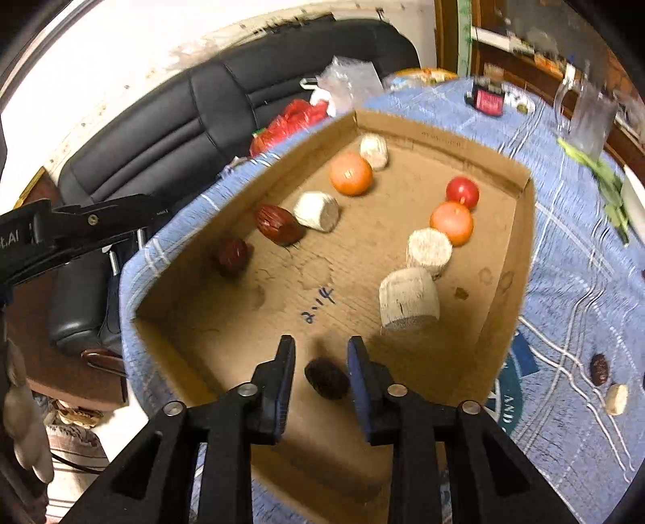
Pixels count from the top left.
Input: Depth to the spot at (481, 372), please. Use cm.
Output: About 10.9 cm.
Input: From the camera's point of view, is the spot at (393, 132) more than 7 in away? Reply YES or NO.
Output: YES.
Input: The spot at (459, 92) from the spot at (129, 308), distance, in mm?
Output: About 585 mm.
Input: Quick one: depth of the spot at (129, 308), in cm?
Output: About 18.6 cm.
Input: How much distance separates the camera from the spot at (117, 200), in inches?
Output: About 3.5 in.
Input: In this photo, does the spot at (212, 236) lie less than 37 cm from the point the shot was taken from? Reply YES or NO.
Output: YES.
